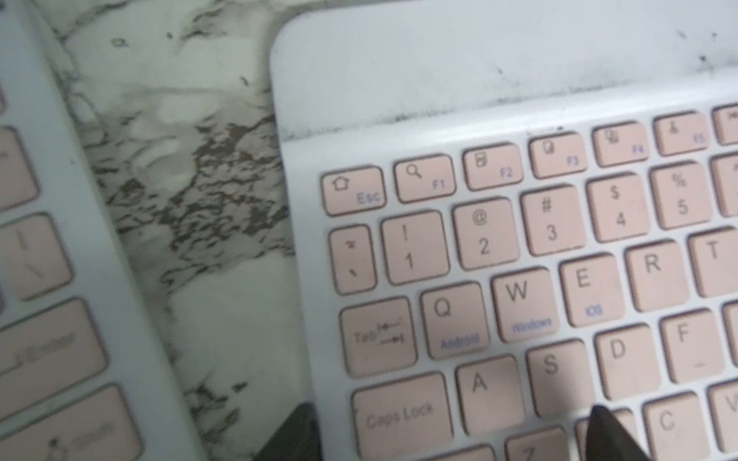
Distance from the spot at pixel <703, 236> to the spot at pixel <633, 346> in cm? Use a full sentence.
The straight-line distance between the spot at pixel <633, 346> and the spot at pixel <703, 236> is 3.0 cm.
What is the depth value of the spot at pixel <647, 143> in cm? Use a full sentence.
The spot at pixel <647, 143> lies at roughly 9.3 cm from the camera.
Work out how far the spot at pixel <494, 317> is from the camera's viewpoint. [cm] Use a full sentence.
The spot at pixel <494, 317> is at a depth of 9.4 cm.
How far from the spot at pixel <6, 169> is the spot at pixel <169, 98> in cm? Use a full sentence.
As the crow flies, the spot at pixel <169, 98> to the spot at pixel <6, 169> is 3.0 cm.
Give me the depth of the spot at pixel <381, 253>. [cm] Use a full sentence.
The distance between the lens and the spot at pixel <381, 253> is 9.6 cm.
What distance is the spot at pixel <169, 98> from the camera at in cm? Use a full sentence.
The spot at pixel <169, 98> appears at a camera distance of 9.9 cm.
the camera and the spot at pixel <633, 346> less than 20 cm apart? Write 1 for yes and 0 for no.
1
